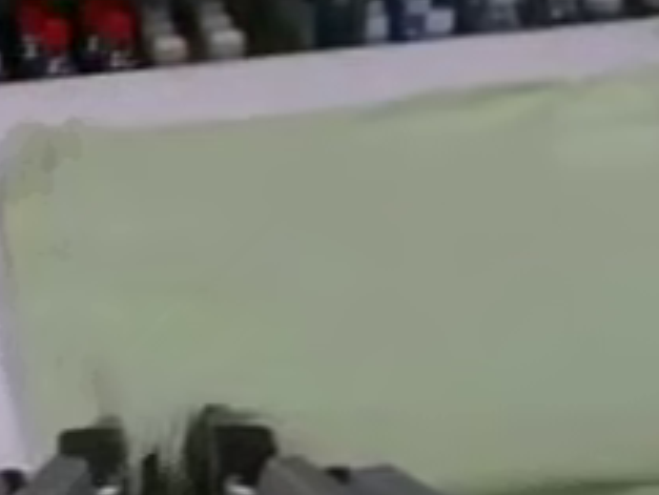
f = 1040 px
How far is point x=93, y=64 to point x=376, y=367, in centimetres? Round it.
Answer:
99cm.
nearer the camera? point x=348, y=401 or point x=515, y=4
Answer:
Point x=348, y=401.
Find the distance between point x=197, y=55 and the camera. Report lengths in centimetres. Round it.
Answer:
127cm.
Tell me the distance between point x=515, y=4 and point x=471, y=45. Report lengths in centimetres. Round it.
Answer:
85cm.
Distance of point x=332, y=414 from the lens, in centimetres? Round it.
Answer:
28cm.
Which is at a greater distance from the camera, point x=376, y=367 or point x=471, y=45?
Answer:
Point x=471, y=45.
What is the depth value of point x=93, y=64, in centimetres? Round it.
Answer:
121cm.
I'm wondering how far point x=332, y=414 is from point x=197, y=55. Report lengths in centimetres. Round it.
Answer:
105cm.
